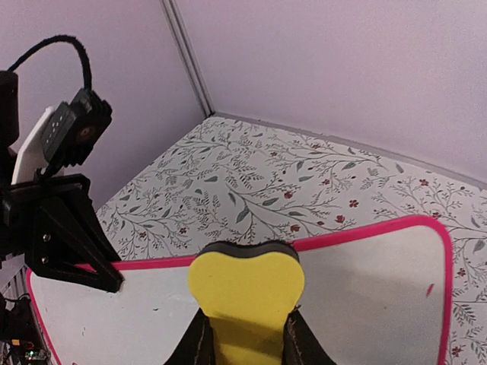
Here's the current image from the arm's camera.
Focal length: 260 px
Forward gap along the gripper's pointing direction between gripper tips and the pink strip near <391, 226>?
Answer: 3.8 centimeters
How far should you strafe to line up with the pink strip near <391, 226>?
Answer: right 7.7 centimeters
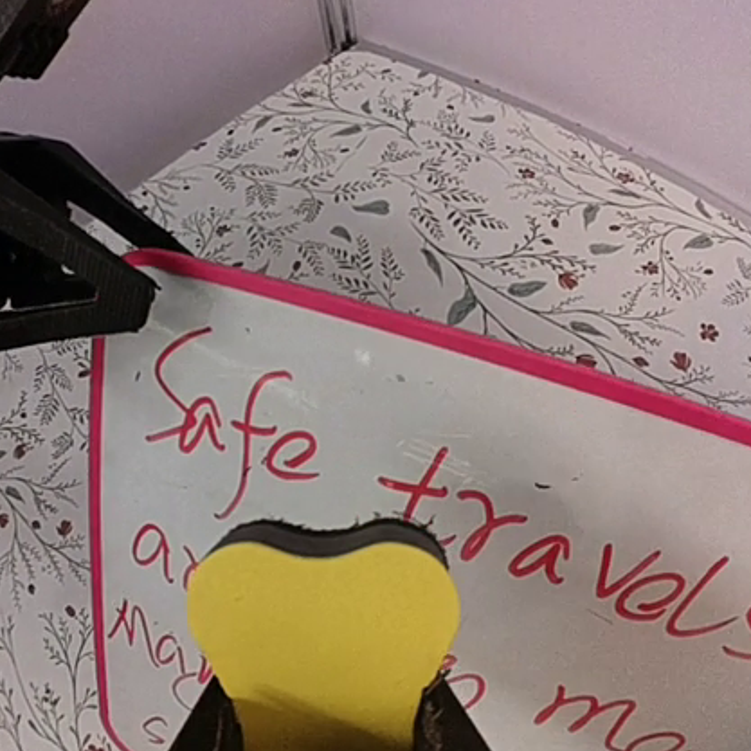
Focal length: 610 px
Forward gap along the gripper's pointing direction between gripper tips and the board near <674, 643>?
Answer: 4.2 centimeters
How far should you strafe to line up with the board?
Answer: right 10.7 centimeters
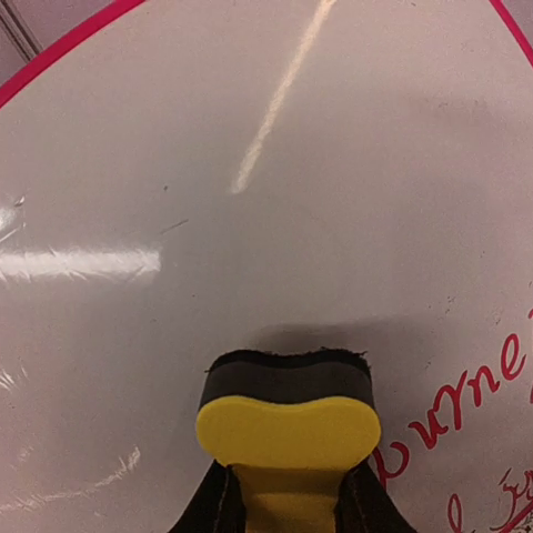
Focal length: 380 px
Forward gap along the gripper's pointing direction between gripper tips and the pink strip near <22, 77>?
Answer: 3.8 centimeters
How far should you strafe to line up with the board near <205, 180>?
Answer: left 2.3 centimeters
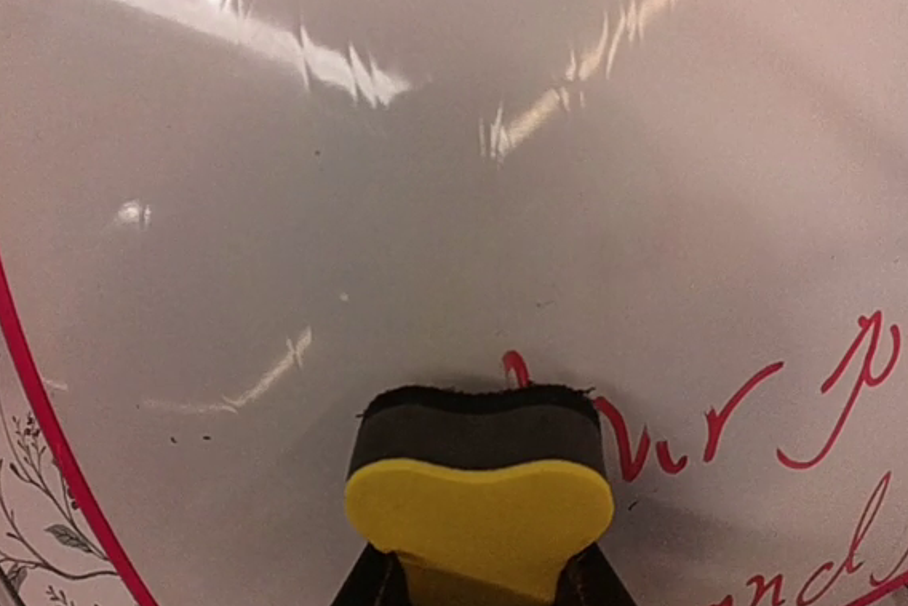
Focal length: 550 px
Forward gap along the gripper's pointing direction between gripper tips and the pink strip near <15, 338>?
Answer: 1.3 centimeters
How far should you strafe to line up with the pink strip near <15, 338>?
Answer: left 10.3 centimeters
